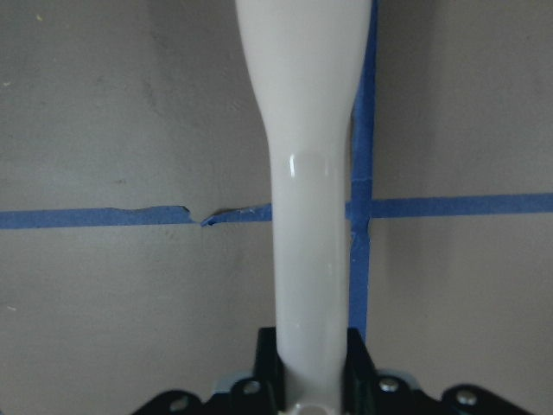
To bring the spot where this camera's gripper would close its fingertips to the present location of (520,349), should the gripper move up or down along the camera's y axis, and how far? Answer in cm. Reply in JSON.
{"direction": "down", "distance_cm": 2.1}

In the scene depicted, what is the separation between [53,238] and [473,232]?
0.212 metres

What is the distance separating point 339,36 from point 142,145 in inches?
4.12

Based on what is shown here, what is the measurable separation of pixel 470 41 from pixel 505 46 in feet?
0.046

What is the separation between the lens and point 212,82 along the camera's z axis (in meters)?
0.171

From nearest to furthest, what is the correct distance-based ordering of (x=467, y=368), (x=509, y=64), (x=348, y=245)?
(x=509, y=64) → (x=348, y=245) → (x=467, y=368)

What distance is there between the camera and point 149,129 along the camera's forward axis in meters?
0.181

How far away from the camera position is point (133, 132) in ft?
0.599

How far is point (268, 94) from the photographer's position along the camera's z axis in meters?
0.130

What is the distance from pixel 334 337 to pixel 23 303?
7.43 inches

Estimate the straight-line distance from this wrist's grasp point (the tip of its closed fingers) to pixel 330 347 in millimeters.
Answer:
29

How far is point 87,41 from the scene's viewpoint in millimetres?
167

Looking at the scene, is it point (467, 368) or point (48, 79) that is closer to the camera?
point (48, 79)

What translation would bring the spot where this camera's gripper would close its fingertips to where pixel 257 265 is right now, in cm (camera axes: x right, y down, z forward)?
(-2.3, -2.8, 4.9)

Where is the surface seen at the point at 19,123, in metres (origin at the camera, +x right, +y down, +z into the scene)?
(-0.119, -0.039, 0.184)

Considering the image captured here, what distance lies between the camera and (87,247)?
0.210m

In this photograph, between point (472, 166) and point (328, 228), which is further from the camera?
point (472, 166)

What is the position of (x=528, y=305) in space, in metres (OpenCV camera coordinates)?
(0.132, 0.051, 0.210)

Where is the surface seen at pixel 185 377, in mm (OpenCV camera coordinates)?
(-57, 103, 245)

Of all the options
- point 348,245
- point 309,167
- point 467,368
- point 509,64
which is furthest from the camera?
point 467,368

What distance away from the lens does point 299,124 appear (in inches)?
5.01

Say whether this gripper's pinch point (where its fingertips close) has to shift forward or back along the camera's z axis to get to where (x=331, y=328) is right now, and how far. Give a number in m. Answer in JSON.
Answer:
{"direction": "back", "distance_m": 0.026}

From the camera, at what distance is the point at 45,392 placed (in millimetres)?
258

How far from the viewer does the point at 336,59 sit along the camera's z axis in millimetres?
126

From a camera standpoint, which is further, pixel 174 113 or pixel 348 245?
pixel 348 245

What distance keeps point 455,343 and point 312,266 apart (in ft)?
0.456

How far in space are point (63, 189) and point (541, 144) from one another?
22.2 centimetres
